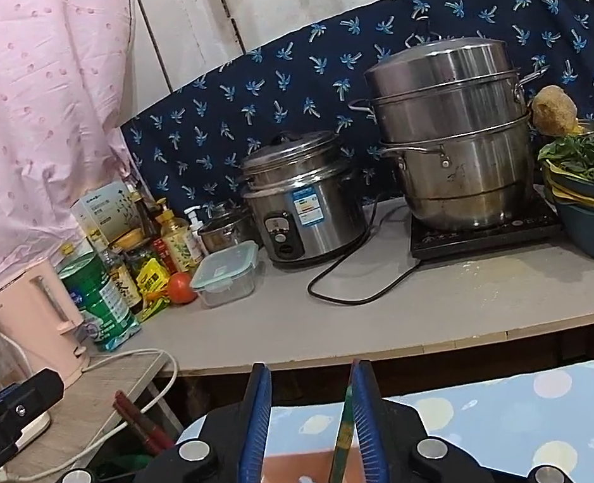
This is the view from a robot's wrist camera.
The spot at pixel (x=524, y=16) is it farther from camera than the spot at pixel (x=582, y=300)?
Yes
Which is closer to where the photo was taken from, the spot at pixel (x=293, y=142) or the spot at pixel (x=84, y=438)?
The spot at pixel (x=84, y=438)
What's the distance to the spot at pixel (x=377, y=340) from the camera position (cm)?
53.3 cm
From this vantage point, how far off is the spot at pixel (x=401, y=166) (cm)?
67.3 cm
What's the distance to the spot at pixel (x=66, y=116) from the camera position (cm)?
94.8 cm
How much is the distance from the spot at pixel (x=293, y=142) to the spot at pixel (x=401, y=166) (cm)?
24.8 cm
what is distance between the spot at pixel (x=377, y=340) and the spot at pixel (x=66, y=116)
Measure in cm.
101.8 cm
